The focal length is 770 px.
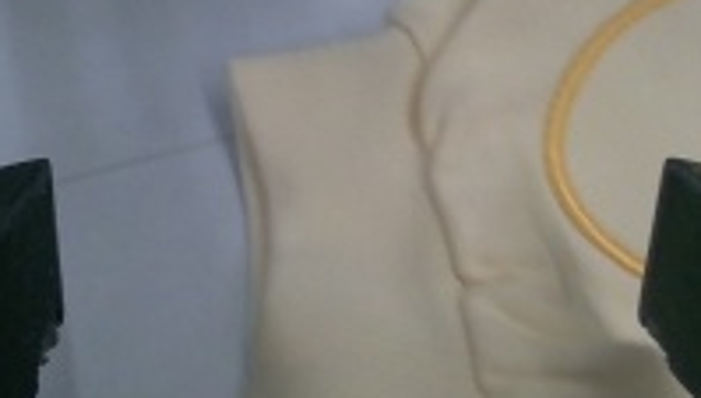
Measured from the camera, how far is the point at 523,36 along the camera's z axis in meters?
0.13

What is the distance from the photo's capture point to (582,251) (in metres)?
0.12

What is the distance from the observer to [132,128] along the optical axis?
15.3 cm

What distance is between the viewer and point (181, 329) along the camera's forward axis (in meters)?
0.14

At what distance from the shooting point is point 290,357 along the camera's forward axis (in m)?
0.12

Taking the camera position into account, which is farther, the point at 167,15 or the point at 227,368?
the point at 167,15

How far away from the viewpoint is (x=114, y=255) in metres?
0.14

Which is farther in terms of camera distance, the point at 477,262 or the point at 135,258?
the point at 135,258

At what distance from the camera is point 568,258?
122mm

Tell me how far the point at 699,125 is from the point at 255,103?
0.243 ft

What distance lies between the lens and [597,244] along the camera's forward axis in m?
0.12

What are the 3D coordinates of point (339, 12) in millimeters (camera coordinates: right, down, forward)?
(-3, -40, 164)

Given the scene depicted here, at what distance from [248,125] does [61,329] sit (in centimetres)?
5.1

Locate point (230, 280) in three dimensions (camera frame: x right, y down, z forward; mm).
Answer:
(-22, 15, 140)

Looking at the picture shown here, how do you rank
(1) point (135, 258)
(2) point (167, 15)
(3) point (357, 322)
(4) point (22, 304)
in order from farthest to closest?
(2) point (167, 15)
(1) point (135, 258)
(3) point (357, 322)
(4) point (22, 304)

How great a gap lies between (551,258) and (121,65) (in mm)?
96

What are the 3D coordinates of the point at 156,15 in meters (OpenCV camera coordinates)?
(-0.043, -0.041, 0.164)

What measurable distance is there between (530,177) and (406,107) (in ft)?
0.08

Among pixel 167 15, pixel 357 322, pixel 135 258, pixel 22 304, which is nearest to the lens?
pixel 22 304

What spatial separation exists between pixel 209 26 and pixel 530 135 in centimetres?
7.4

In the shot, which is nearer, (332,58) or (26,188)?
(26,188)

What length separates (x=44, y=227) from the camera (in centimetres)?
9.0
